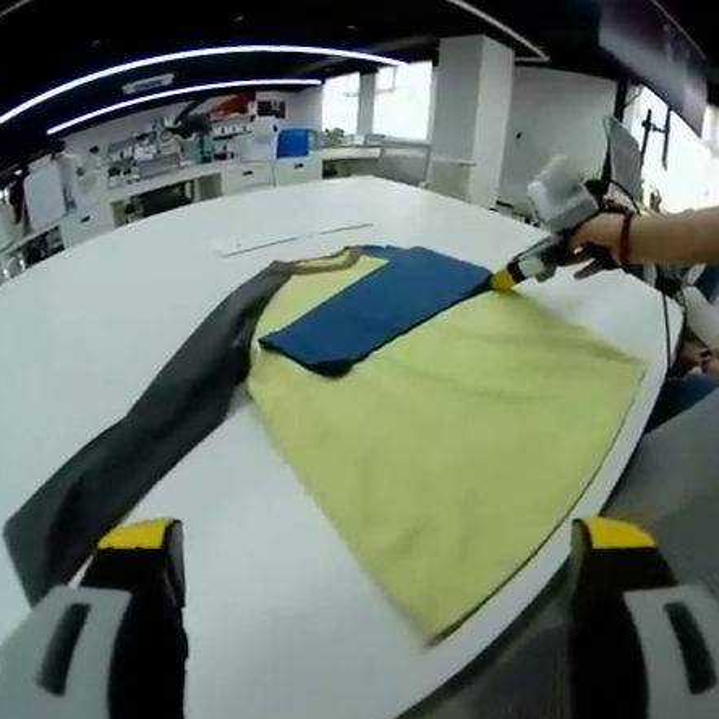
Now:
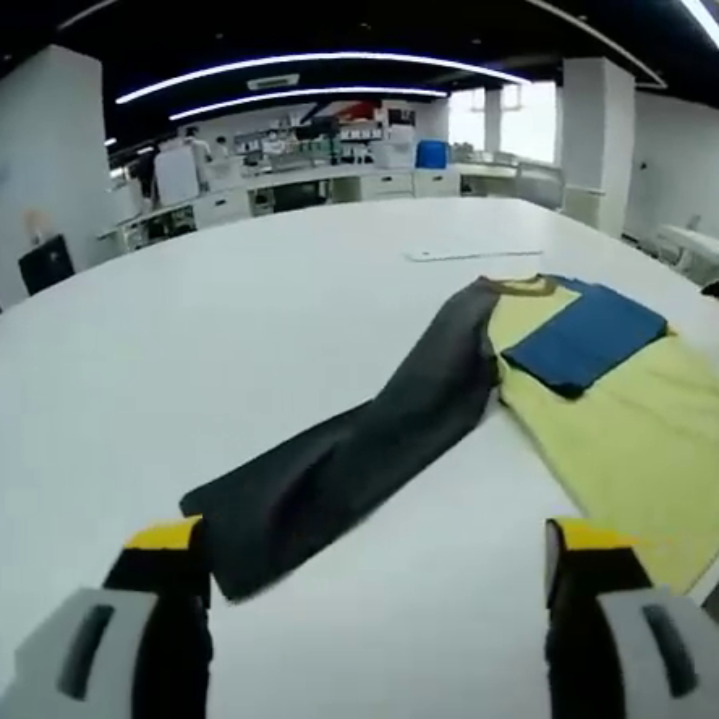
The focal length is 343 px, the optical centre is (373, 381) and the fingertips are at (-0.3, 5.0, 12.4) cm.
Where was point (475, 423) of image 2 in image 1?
[221, 419]
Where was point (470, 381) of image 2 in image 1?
[217, 377]
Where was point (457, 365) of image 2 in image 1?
[208, 362]
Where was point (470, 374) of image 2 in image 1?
[218, 370]
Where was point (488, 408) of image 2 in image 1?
[234, 403]
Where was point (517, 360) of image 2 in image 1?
[276, 344]
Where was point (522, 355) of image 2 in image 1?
[284, 338]
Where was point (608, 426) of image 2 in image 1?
[374, 401]
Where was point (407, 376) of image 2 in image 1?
[162, 383]
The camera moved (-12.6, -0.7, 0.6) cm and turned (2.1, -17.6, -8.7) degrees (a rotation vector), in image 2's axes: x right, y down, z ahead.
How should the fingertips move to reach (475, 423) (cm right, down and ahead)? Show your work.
Same point in image 1: (221, 419)
Lens distortion: too large to triangulate
Depth by eye ≈ 26.2 cm
Right of the camera ≈ 8.0 cm
Down from the camera ≈ 3.4 cm
Offset = (right, down, depth) - fingertips = (8.0, 3.4, 26.2) - (-0.3, 5.0, 12.4) = (8.3, -1.6, 13.8) cm
Would the fingertips close on that exact spot? no
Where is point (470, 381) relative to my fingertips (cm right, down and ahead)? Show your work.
Same point in image 1: (217, 377)
Lens distortion: too large to triangulate
Depth by eye ≈ 28.7 cm
Right of the camera ≈ 8.3 cm
Down from the camera ≈ 0.0 cm
Offset = (right, down, depth) - fingertips = (8.3, 0.0, 28.7) - (-0.3, 5.0, 12.4) = (8.6, -5.0, 16.3) cm
Would the fingertips close on that exact spot? no
